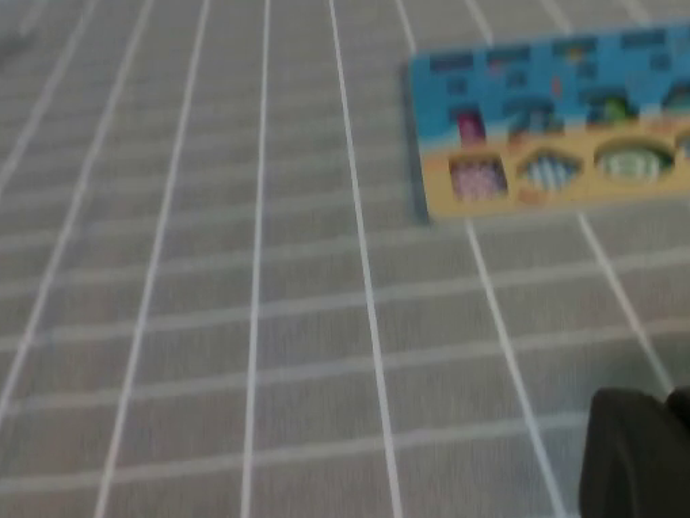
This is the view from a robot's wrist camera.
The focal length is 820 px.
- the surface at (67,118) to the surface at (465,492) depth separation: 9.7 inches
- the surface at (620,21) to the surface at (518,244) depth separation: 5.9 inches
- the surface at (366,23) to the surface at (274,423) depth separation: 10.3 inches
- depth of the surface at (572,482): 9.7 inches
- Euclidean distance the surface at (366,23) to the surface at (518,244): 10.2 inches
